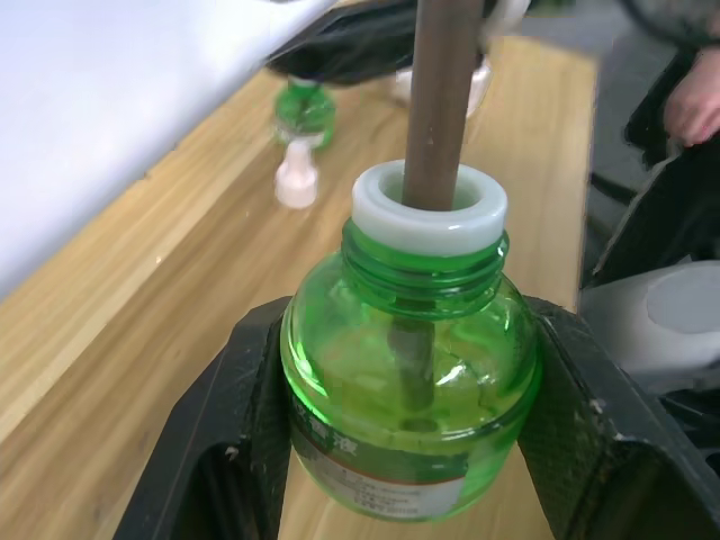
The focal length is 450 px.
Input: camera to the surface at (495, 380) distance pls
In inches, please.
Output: 2.6
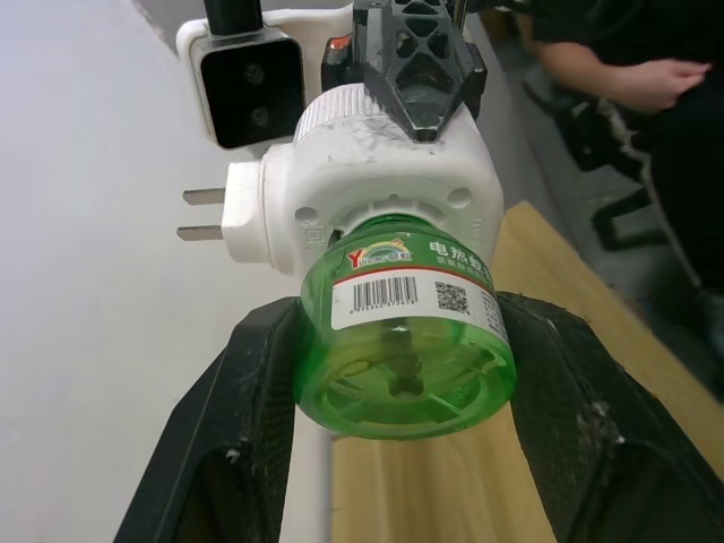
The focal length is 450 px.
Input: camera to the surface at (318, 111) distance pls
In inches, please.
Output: 4.5
